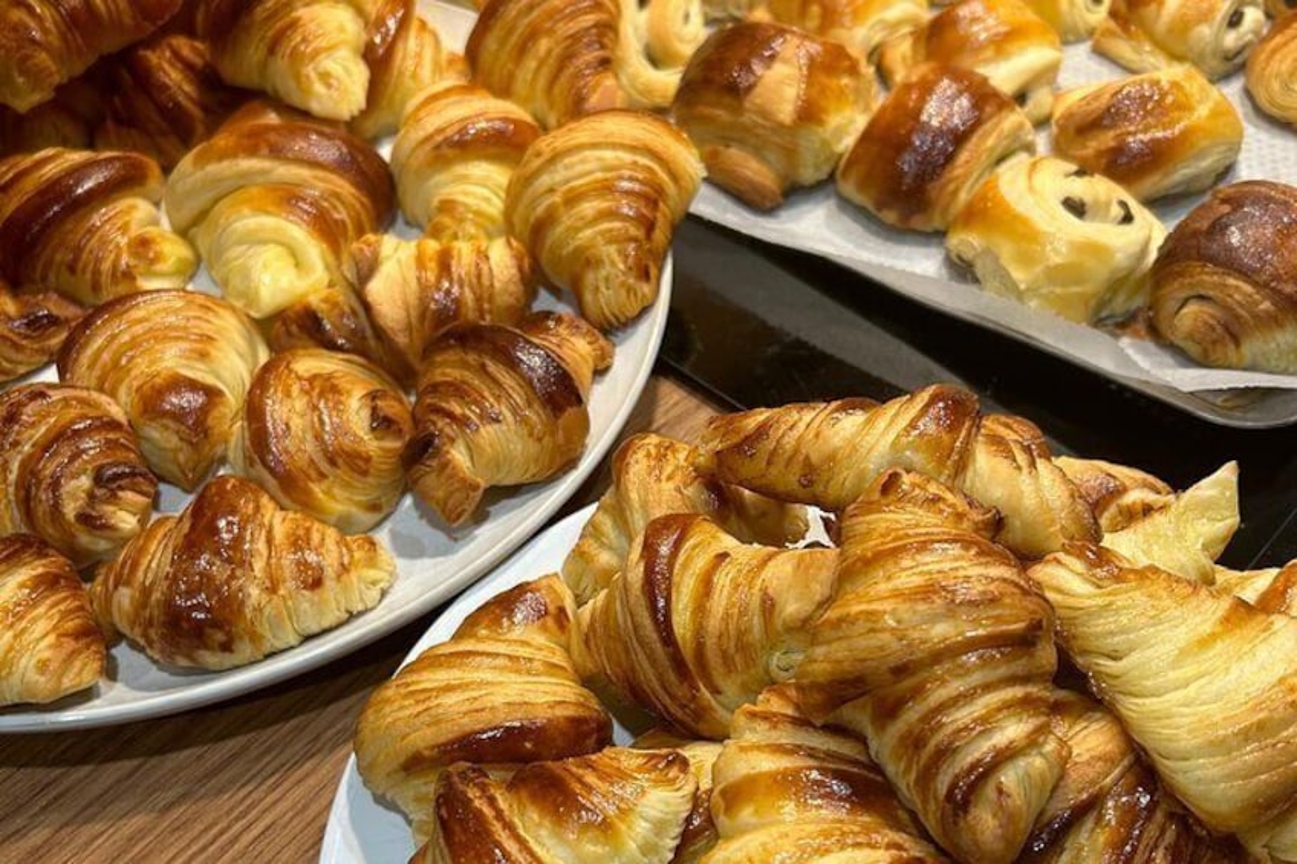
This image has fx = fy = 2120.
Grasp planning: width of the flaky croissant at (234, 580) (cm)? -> 6.3 centimeters.
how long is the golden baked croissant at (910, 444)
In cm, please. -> 10.8 centimeters.
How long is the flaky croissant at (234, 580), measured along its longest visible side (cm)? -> 10.1 centimeters.
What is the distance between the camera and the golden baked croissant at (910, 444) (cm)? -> 60.2 centimeters.
